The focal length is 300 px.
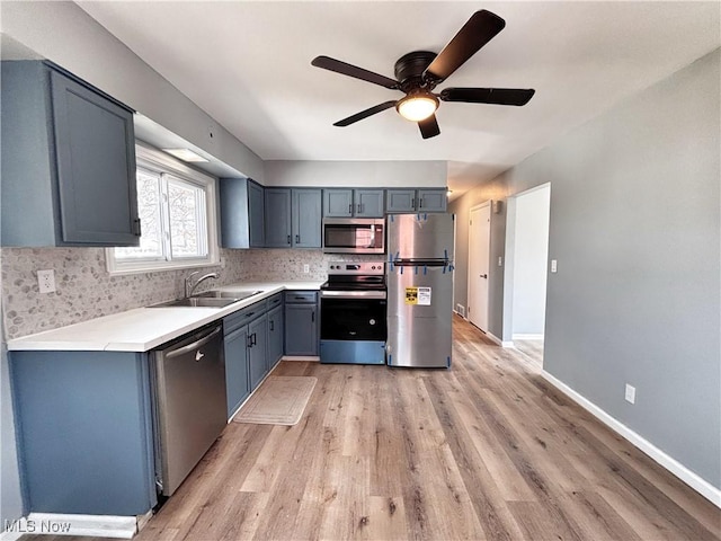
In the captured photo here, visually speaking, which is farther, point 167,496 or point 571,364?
point 571,364

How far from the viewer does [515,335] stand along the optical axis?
4.61m

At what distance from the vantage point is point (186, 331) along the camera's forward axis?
166cm

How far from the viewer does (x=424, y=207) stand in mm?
3803

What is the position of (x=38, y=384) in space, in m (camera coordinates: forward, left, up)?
(1.39, 1.48, -0.53)

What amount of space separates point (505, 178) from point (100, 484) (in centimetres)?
476

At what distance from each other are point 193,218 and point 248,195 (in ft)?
2.05

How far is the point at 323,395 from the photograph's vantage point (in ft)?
9.03

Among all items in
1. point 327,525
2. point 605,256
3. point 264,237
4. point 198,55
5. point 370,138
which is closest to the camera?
point 327,525

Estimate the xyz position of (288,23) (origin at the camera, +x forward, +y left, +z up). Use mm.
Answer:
(1462, 348, 1202)

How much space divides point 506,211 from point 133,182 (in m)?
3.99

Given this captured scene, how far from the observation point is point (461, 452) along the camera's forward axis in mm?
1989

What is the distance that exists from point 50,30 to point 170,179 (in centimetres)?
140

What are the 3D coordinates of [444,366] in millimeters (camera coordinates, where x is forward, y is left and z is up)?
(3379, -943, -1082)

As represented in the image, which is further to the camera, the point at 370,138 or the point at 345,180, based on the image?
the point at 345,180

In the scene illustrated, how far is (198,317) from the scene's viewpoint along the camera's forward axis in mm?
1843

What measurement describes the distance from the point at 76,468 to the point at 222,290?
1.75m

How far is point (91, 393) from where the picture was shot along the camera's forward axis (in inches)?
55.2

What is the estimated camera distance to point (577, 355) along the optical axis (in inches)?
105

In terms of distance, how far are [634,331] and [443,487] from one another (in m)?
1.71

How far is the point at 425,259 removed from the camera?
3291mm

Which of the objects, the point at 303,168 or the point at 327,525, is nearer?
the point at 327,525

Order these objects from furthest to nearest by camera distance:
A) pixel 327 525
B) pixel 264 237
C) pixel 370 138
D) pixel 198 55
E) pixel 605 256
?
pixel 264 237
pixel 370 138
pixel 605 256
pixel 198 55
pixel 327 525
